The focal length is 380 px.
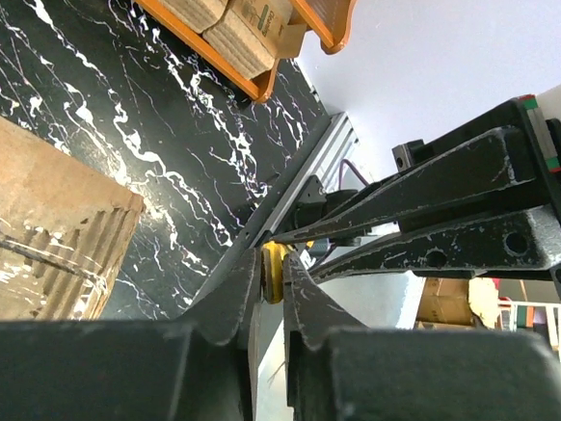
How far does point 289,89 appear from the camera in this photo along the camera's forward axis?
27.78 inches

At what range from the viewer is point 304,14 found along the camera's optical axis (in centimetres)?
48.8

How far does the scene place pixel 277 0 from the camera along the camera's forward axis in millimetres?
576

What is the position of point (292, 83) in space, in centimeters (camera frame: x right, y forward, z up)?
(2.3, 71.3, 24.2)

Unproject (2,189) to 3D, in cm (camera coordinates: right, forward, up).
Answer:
(-12.3, 16.3, 0.9)

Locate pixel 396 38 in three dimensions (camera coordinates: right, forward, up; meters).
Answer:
(0.217, 0.699, 0.323)

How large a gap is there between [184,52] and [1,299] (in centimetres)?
44.6

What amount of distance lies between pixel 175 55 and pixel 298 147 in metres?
0.282

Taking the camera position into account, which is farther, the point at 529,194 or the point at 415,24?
the point at 415,24

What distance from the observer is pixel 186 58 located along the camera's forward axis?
52.3 centimetres

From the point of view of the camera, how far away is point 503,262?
140 mm

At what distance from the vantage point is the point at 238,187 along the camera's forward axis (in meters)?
0.578

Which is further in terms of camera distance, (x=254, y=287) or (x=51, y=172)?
(x=51, y=172)

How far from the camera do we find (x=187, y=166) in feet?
1.665

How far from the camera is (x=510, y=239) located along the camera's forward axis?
0.451 feet

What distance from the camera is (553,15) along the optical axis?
0.590 meters

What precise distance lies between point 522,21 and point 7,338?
0.782 meters

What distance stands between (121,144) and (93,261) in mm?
284

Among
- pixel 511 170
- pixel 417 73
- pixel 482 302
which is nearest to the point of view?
pixel 511 170

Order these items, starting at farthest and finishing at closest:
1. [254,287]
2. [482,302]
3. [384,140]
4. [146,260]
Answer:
[482,302] → [384,140] → [146,260] → [254,287]

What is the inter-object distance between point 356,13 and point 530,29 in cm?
29.0

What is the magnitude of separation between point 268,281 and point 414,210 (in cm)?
7.3
